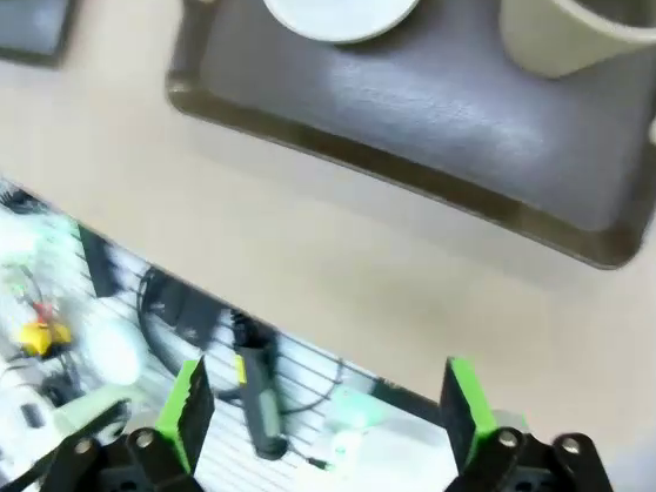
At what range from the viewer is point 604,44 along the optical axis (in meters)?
0.131

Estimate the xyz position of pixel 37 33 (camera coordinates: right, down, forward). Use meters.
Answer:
(-0.351, -0.259, 0.385)

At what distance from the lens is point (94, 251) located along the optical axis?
0.610 meters

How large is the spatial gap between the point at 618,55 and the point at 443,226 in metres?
0.189

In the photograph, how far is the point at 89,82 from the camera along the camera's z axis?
381mm

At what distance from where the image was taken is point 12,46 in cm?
40.5

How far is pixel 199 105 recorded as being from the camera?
0.329 metres

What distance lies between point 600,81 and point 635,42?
15.9 centimetres

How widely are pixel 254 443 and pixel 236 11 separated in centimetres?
52.3

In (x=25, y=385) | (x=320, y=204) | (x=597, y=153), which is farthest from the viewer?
(x=25, y=385)

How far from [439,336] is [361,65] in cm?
21.8

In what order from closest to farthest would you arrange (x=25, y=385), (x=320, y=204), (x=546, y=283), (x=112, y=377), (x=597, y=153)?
1. (x=597, y=153)
2. (x=546, y=283)
3. (x=320, y=204)
4. (x=112, y=377)
5. (x=25, y=385)

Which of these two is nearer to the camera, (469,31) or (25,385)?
(469,31)

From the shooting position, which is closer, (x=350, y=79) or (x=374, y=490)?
(x=350, y=79)

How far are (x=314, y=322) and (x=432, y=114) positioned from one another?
0.196 meters

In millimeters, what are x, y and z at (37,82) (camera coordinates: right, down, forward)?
(-353, -200, 407)

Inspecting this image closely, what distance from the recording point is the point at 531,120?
0.877ft

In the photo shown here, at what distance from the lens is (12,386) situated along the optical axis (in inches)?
29.42

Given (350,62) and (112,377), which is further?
(112,377)

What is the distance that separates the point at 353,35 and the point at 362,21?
0.019 metres

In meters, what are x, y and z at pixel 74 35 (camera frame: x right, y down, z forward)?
(-0.279, -0.234, 0.373)

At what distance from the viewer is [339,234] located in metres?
0.337

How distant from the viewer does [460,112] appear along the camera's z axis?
0.282 m
